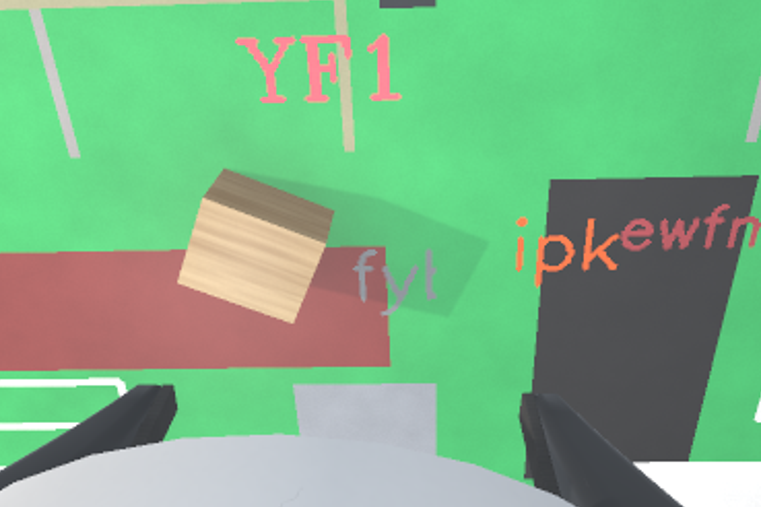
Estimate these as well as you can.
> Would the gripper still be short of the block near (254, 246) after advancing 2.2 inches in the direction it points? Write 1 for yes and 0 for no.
1
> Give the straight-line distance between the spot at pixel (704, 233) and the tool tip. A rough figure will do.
approx. 18 centimetres
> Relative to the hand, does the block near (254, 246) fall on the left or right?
left
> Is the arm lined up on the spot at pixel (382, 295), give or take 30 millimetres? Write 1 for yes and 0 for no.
0
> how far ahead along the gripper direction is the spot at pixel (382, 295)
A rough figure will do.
approx. 13 centimetres
